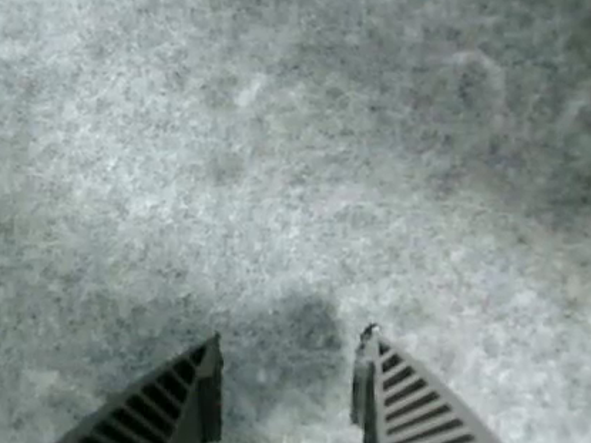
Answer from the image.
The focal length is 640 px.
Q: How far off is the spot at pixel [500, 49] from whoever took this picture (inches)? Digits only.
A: 5.3
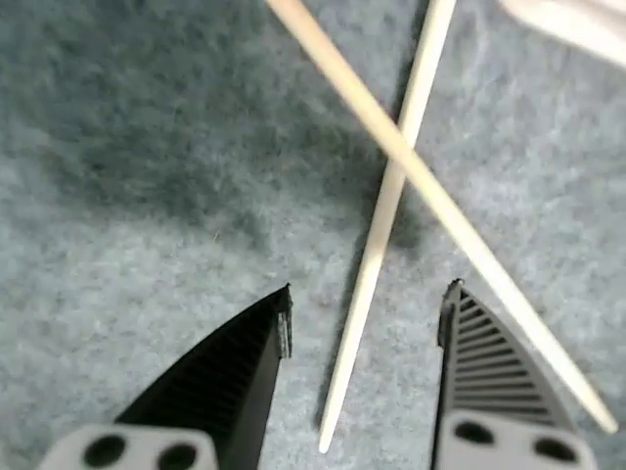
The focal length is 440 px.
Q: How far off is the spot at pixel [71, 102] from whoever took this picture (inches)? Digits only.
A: 4.4
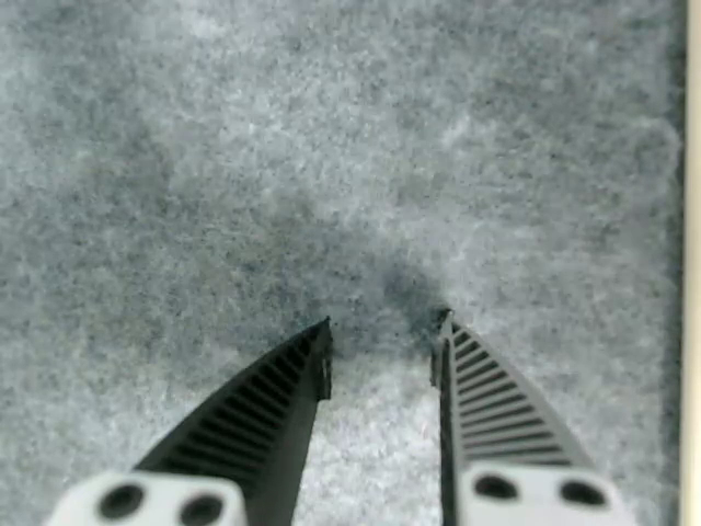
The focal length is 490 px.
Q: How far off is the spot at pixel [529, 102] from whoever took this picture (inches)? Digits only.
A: 4.3
